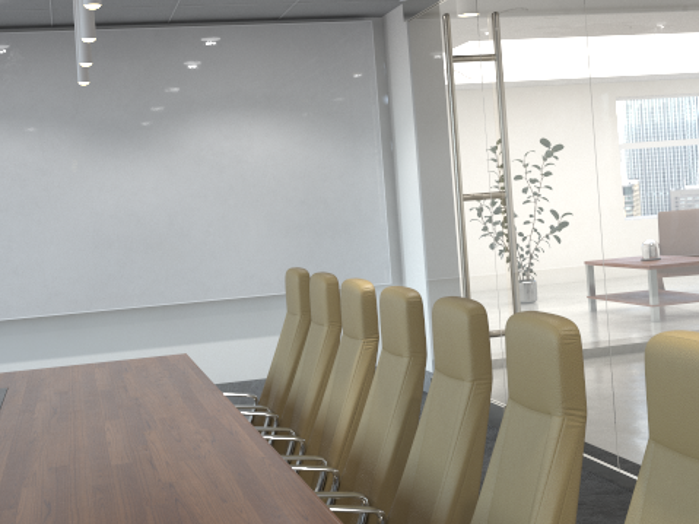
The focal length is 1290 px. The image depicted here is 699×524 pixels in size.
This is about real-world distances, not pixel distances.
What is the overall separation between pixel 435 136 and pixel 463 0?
141 centimetres

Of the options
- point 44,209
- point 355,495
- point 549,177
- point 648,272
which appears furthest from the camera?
point 44,209

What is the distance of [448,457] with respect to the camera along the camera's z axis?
4.16 meters

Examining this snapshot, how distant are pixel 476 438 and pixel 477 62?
18.6ft

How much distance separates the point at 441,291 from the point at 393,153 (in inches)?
74.5

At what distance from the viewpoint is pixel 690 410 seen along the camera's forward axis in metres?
2.75

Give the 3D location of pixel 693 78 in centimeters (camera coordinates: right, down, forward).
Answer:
(167, -89, 615)

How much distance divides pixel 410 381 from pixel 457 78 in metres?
5.38

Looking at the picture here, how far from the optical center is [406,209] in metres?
12.0

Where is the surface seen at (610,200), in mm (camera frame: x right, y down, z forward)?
(1488, -348, 7275)

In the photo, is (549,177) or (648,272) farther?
(549,177)

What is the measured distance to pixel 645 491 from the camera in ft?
9.74

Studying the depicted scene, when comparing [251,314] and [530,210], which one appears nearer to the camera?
[530,210]

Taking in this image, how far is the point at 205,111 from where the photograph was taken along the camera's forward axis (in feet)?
38.5

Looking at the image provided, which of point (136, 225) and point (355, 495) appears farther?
point (136, 225)

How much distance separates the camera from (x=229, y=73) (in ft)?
38.6

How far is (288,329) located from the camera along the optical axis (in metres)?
7.52

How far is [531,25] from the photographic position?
27.1 feet

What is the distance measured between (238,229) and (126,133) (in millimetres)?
1304

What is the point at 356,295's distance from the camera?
5752 mm

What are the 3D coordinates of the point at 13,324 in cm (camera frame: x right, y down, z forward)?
(-292, 54, 1166)

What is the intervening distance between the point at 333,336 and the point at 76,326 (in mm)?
5751

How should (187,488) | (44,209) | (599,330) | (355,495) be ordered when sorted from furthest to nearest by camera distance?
(44,209), (599,330), (355,495), (187,488)
